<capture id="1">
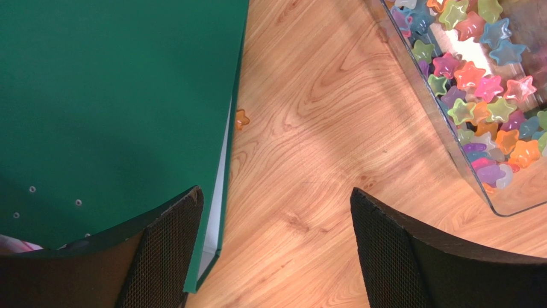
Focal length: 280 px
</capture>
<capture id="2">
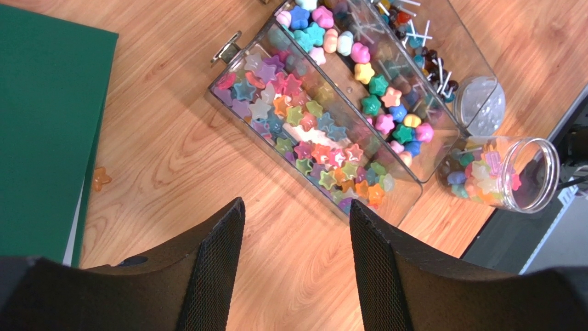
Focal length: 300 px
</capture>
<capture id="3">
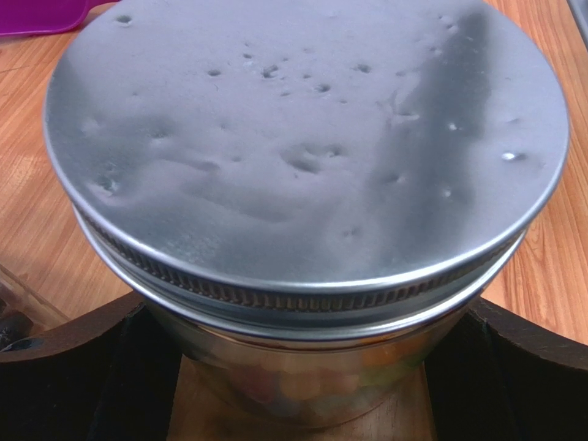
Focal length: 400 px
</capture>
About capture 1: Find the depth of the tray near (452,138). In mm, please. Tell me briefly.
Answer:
The depth of the tray near (452,138) is 229 mm.
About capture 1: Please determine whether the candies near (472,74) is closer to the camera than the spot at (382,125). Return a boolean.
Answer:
true
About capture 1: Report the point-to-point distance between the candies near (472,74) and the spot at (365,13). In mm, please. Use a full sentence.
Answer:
The vector from the candies near (472,74) to the spot at (365,13) has a length of 99 mm.
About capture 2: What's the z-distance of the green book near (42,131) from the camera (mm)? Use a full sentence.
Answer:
The z-distance from the camera to the green book near (42,131) is 214 mm.
